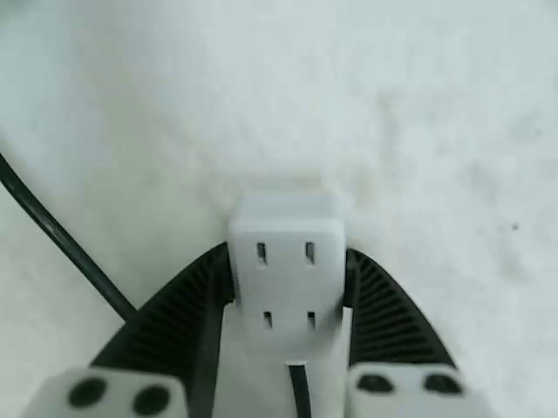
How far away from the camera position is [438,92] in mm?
132

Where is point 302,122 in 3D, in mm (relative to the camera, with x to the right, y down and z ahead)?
(11, -30, 145)

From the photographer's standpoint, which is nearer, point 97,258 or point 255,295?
point 255,295

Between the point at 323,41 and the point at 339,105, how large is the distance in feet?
0.07

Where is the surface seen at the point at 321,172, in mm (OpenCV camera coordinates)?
(18, -11, 148)

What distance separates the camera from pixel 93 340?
19.2cm

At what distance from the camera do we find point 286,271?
120 millimetres

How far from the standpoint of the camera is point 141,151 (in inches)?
6.46

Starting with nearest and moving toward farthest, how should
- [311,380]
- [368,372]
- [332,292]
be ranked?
[368,372] < [332,292] < [311,380]

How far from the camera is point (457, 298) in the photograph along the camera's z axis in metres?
0.14

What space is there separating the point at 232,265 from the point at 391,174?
0.07 m

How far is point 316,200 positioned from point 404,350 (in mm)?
52

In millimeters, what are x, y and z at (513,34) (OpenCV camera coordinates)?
(74, -52, 122)

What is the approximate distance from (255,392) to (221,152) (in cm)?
10.4

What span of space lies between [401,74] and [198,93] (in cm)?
7.4

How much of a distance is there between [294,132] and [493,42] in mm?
69

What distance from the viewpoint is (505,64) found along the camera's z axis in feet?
0.41

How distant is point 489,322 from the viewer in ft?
0.47

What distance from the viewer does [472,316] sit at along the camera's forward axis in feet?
0.47

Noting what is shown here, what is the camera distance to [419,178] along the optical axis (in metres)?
0.14

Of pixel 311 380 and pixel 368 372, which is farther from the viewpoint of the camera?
pixel 311 380

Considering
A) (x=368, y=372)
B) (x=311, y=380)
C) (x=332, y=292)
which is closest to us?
(x=368, y=372)

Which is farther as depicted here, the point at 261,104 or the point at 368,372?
the point at 261,104
